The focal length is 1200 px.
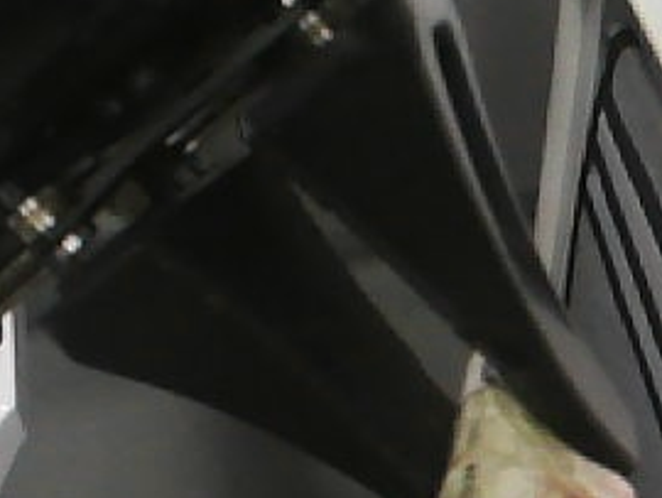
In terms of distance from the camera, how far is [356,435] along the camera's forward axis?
0.520ft

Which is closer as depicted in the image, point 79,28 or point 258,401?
point 79,28

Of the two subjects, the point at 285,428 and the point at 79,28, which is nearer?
the point at 79,28

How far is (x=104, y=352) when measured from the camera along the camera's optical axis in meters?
0.159

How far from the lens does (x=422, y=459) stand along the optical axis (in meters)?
0.160

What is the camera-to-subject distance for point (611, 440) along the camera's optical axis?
0.497ft

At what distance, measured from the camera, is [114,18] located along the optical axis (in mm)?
135

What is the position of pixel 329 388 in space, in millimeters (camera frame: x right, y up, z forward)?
(0, -18, 157)

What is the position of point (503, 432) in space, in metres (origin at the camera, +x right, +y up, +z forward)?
(0.021, -0.023, 0.145)

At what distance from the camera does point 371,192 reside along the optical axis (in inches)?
5.76

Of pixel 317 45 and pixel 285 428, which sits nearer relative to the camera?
pixel 317 45

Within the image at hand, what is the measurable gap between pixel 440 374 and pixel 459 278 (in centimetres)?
2.9

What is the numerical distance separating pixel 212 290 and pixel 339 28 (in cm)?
3.7

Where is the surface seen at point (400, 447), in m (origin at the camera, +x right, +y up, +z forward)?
(0.009, -0.026, 0.159)

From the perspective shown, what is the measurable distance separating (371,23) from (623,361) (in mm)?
518

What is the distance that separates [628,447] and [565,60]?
0.519 metres

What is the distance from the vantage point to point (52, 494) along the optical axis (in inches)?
51.88

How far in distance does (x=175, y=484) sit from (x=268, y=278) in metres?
1.187

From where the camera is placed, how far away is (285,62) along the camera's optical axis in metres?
0.142

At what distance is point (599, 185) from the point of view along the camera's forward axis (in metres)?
0.628
